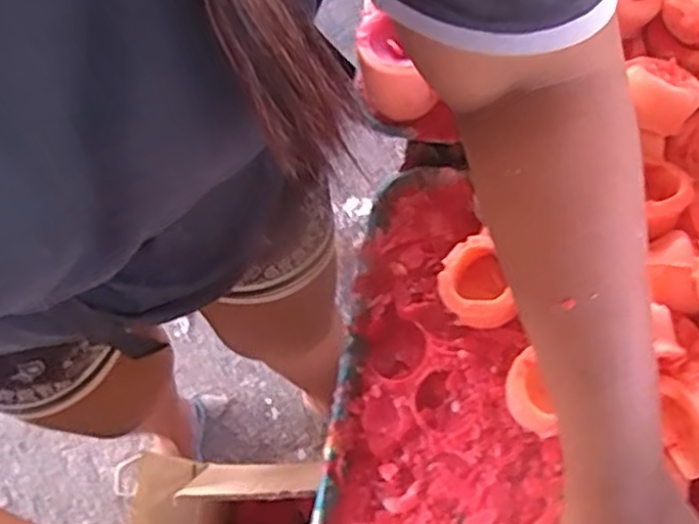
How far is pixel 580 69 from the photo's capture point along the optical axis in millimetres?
295

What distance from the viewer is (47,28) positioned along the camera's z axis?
213 mm

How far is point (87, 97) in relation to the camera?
0.763 ft

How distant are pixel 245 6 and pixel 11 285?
0.127 m

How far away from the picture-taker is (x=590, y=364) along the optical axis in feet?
1.065

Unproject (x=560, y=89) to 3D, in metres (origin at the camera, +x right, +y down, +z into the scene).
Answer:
(0.094, -0.076, 0.300)

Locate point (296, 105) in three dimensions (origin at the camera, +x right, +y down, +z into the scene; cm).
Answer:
(-1.5, -5.1, 23.4)

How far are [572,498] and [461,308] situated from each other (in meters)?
0.141

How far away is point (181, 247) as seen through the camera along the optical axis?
1.475 ft

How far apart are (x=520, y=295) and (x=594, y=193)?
0.067 meters

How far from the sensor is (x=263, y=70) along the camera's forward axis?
0.224 metres

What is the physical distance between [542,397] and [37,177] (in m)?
0.293

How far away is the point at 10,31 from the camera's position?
0.209 meters

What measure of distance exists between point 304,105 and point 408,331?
0.276 m

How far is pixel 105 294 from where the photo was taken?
0.433 meters

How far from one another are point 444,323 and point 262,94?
11.26 inches

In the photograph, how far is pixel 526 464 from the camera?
439mm

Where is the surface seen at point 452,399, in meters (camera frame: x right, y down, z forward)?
(0.070, 0.088, 0.464)
